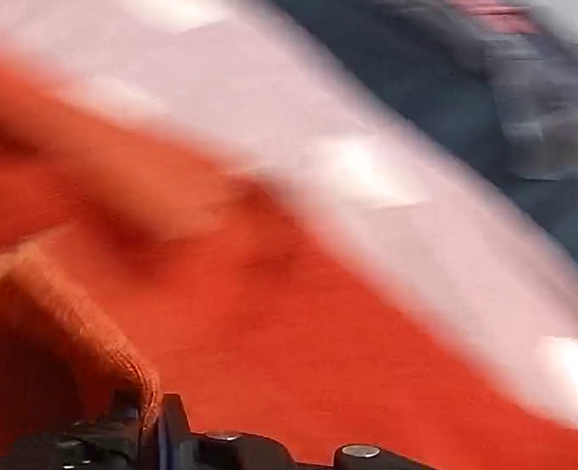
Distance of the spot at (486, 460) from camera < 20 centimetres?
no
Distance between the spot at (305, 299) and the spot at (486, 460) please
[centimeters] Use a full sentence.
Between the spot at (305, 299) and the spot at (486, 460), the distance is 10.8 centimetres.
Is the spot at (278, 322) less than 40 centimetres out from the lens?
yes
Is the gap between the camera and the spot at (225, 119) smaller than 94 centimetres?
yes
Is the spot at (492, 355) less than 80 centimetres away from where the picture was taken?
yes
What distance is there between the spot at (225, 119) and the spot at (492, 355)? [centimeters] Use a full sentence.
The distance separating the spot at (225, 119) and the spot at (492, 355) is roughly 21.2 centimetres.
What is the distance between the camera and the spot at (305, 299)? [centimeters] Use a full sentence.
The distance from the camera to the spot at (305, 299) comes out to 27.3 centimetres.
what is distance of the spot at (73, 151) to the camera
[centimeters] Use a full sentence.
Along the camera's viewing axis, the spot at (73, 151) is 24.1 centimetres out.
